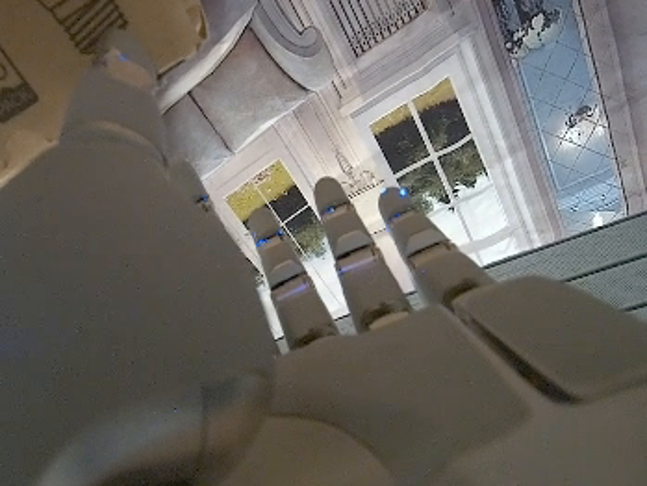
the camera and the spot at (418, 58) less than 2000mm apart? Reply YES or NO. YES
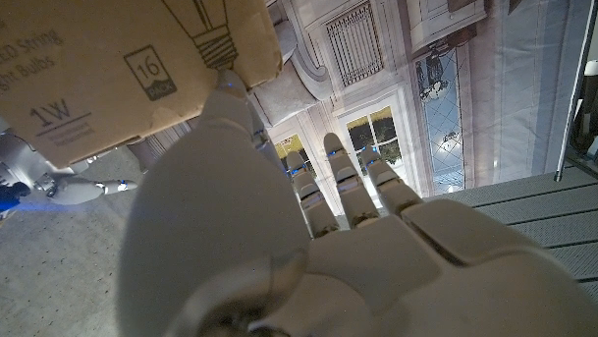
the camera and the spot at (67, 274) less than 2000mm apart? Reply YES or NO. YES
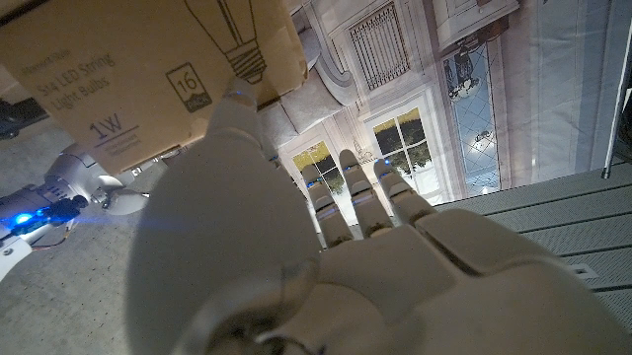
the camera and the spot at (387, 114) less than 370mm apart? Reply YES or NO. NO
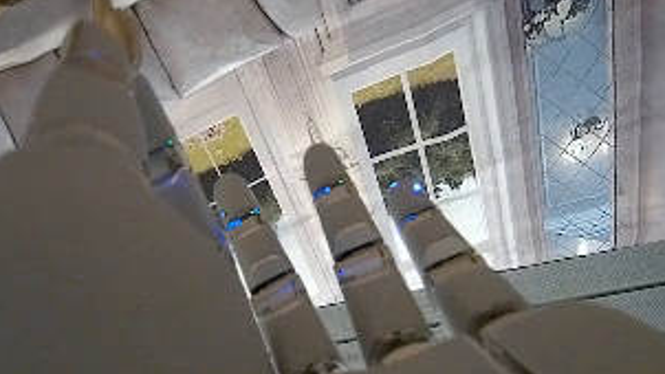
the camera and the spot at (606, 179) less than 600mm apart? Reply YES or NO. NO
